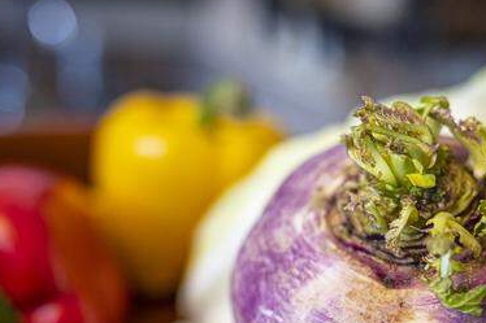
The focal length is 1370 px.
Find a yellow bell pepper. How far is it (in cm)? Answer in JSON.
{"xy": [169, 173], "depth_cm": 55.4}
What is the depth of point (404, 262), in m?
0.350
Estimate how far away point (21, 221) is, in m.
0.490
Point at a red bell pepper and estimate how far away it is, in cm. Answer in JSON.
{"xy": [14, 286], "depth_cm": 48.4}
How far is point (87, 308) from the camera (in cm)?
48.9
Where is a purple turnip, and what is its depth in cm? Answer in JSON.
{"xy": [434, 286], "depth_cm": 33.7}
